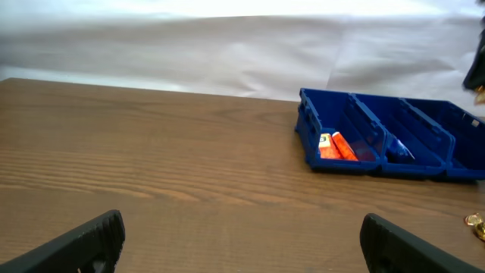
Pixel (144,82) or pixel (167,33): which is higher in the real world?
Of pixel (144,82) and pixel (167,33), pixel (167,33) is higher.

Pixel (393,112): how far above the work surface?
Pixel (393,112) is 2.1 in above the work surface.

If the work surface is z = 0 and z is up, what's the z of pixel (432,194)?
Measured up from the work surface, pixel (432,194) is at 0.0 in.

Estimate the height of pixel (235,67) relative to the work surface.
Pixel (235,67) is 2.9 in above the work surface.

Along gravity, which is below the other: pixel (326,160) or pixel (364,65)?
The one that's lower is pixel (326,160).

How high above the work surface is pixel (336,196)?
Relative to the work surface, the height of pixel (336,196) is 0.0 in.

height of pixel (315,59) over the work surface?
Relative to the work surface, the height of pixel (315,59) is 4.3 in.

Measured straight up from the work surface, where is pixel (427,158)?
Measured up from the work surface, pixel (427,158) is at 1.4 in.

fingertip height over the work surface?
To bring its tips level with the work surface, the hand must descend 6.5 in.

